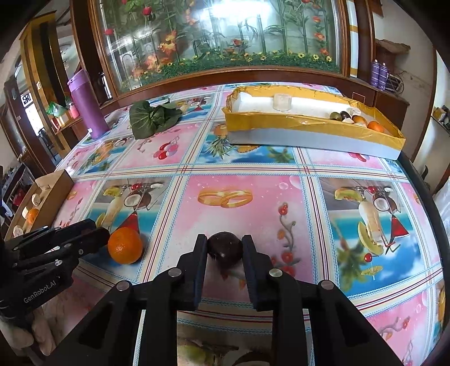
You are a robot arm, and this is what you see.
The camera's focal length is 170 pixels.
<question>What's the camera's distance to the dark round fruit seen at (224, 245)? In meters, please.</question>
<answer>0.112</answer>
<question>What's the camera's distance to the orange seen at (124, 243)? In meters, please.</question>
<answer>0.123</answer>
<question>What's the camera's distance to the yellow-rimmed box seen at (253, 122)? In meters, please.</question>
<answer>0.192</answer>
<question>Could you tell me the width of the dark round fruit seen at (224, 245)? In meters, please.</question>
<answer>0.023</answer>
